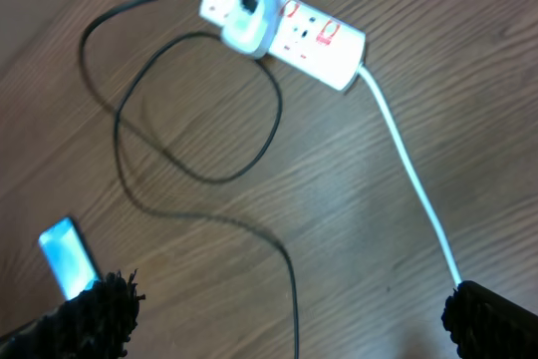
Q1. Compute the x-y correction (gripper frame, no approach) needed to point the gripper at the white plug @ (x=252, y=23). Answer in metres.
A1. 0.051 to the left, then 0.079 up

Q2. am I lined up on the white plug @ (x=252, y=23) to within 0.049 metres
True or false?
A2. false

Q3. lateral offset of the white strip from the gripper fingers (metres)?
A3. 0.071 to the right

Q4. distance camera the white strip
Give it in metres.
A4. 0.355

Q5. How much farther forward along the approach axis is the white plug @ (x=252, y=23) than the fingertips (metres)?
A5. 0.304

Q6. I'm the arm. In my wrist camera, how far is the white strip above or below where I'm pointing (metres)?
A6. 0.028 up

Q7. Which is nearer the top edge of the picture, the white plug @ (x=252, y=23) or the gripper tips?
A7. the white plug @ (x=252, y=23)

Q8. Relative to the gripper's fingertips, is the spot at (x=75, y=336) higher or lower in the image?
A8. lower

